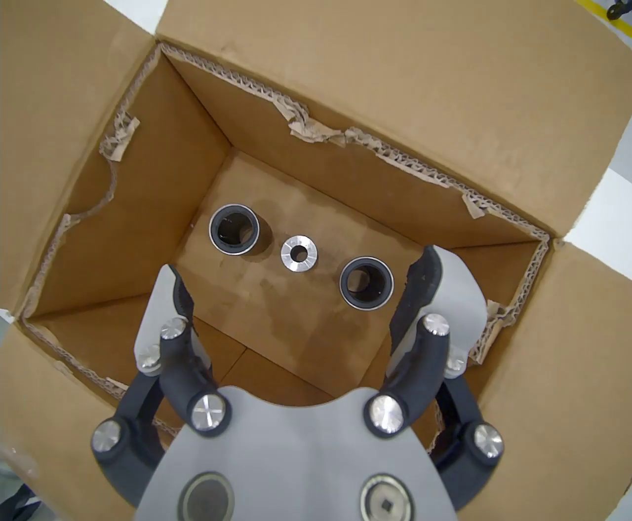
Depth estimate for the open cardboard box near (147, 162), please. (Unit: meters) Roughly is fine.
approximately 0.19 meters

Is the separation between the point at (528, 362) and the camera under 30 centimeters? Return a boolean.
true

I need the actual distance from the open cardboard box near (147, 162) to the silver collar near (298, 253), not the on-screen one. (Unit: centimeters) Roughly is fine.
approximately 16 centimeters

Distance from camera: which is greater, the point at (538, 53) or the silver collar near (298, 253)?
the silver collar near (298, 253)

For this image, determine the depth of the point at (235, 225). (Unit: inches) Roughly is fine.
approximately 10 inches

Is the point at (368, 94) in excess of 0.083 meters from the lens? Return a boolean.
true

